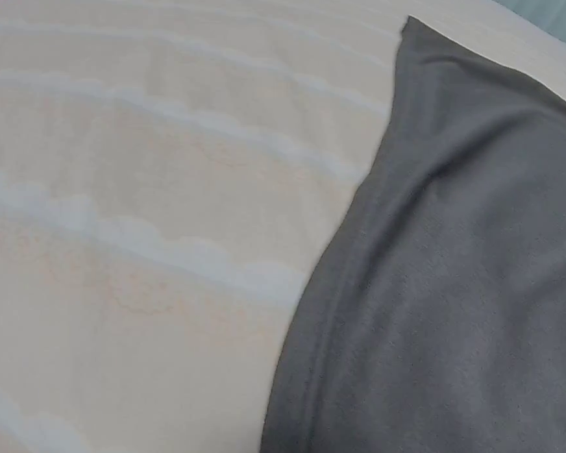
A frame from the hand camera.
Is the spot at pixel (544, 239) located more distant from the camera compared to the spot at pixel (479, 420)? Write 1 for yes and 0 for no. -> 1
Guess how far the spot at pixel (282, 343) is from the lens. Use centimetres. A rough figure will do. Tell me briefly. -> The camera is 11 cm from the spot at pixel (282, 343).
Range to the spot at pixel (417, 209)? Use centimetres. A rough figure will do. Tell me briefly. -> The spot at pixel (417, 209) sits about 16 cm away.
camera to the spot at pixel (448, 231) distance pls
Use centimetres. A rough figure will do. Tell me briefly. -> 15 cm, roughly.
Need the farther of the spot at pixel (404, 73) and the spot at pixel (409, 293) from the camera. Tell me briefly. -> The farther one is the spot at pixel (404, 73).
